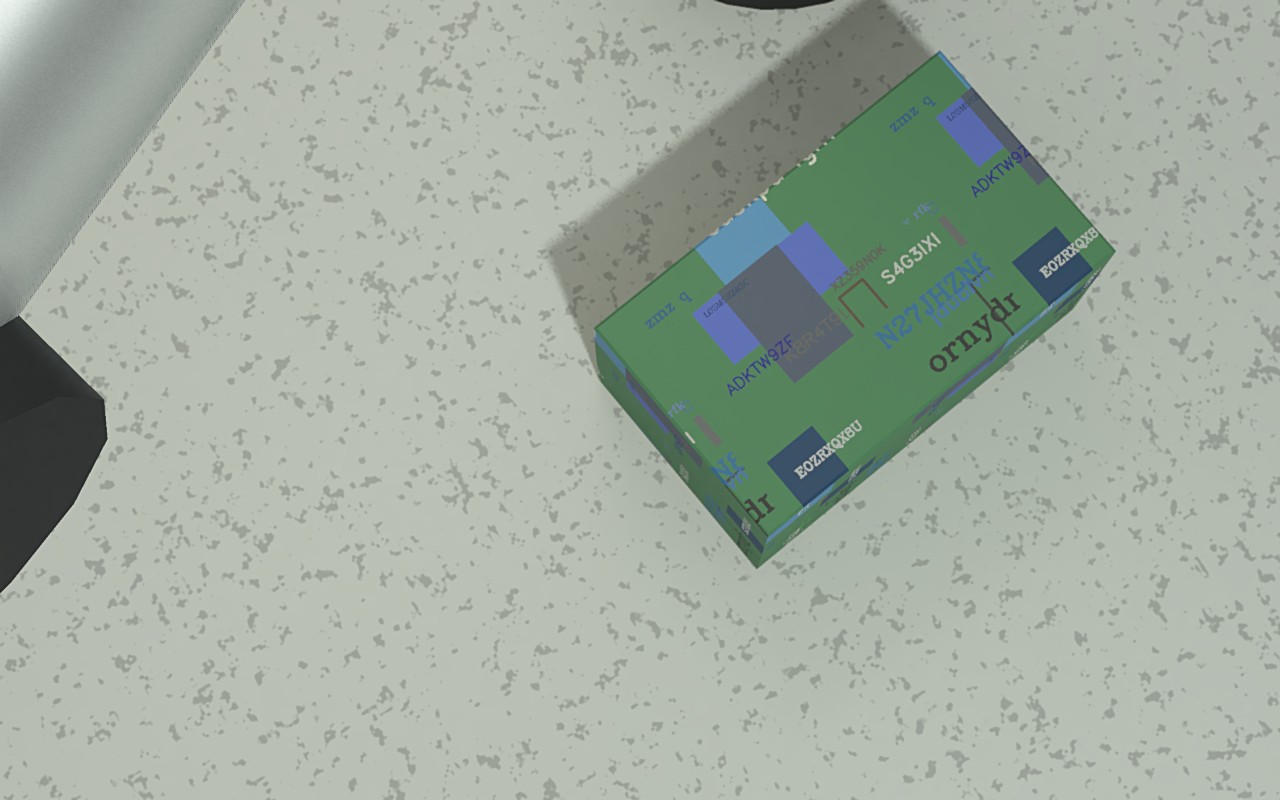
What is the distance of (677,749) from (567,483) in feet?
0.27

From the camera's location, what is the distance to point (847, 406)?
67.6 cm

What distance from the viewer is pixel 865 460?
68.4 cm

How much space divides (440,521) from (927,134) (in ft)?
0.58

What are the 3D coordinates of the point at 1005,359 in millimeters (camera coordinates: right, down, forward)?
(102, -11, 733)

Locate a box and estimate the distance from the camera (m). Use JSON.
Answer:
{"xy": [848, 308], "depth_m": 0.680}

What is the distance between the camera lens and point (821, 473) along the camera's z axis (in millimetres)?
673

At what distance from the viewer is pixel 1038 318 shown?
69.1 centimetres

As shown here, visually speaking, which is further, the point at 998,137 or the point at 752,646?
the point at 752,646

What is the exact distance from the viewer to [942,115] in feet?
2.26

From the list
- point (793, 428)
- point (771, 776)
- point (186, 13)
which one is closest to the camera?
point (186, 13)

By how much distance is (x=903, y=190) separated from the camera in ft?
2.25

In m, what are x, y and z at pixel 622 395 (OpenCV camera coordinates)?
(-0.005, -0.001, 0.728)

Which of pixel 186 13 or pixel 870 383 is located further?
pixel 870 383

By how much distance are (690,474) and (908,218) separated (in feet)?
0.31

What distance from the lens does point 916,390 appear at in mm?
677

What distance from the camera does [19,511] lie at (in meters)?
0.42

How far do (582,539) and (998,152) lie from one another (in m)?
0.16
